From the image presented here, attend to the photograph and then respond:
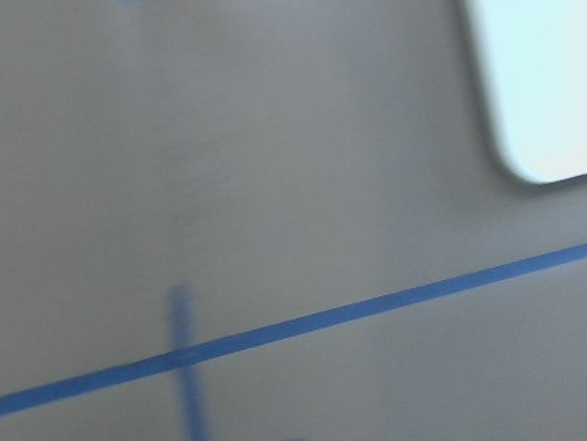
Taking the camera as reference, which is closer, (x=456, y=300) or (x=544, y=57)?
(x=456, y=300)

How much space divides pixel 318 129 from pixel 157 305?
0.130 meters

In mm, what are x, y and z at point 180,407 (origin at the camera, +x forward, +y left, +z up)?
(317, 57, -95)

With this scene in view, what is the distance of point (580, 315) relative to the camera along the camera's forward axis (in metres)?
0.402

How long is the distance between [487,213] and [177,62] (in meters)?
0.201

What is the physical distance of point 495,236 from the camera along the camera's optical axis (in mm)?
385

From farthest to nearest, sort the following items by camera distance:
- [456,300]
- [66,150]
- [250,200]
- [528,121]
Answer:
1. [528,121]
2. [456,300]
3. [250,200]
4. [66,150]

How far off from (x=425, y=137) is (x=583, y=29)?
13.9 centimetres

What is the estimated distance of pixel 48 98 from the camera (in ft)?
1.001

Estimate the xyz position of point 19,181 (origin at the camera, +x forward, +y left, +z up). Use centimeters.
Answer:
(29.9, 13.3, 1.9)

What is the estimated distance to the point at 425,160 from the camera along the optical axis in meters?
0.372

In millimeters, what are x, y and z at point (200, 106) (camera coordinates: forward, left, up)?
(330, 49, 61)

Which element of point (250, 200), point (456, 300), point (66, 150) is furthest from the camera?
point (456, 300)

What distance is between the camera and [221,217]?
33.0 centimetres

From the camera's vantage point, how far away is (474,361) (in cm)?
37.4

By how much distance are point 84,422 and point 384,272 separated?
0.582 feet

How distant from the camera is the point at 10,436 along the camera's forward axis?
0.290 metres

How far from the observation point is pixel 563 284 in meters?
0.399

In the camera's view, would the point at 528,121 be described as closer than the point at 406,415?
No

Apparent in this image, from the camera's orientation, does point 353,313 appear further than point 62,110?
Yes

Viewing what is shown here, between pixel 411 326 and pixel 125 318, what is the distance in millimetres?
160

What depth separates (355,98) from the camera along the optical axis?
360 millimetres

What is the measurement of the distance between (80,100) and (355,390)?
0.212m
